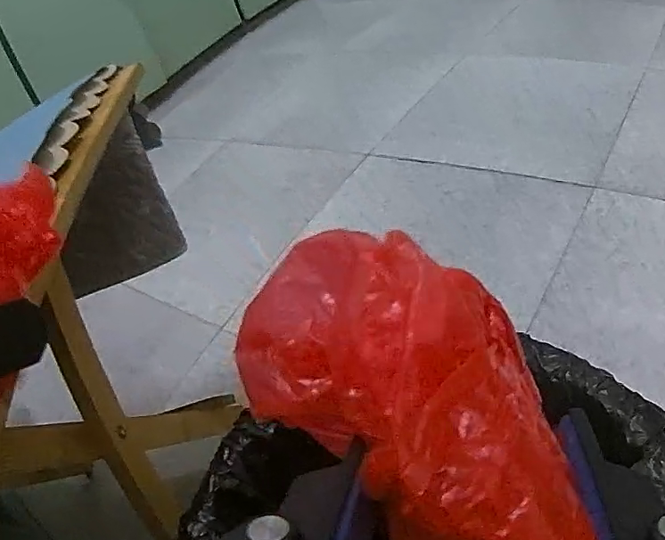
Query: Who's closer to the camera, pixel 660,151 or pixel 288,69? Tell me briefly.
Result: Pixel 660,151 and pixel 288,69 differ in depth, and the closer of them is pixel 660,151.
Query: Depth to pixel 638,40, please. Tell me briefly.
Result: Pixel 638,40 sits 1191 millimeters from the camera.
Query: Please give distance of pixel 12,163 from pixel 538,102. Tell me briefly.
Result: The straight-line distance between pixel 12,163 and pixel 538,102 is 1059 millimeters.
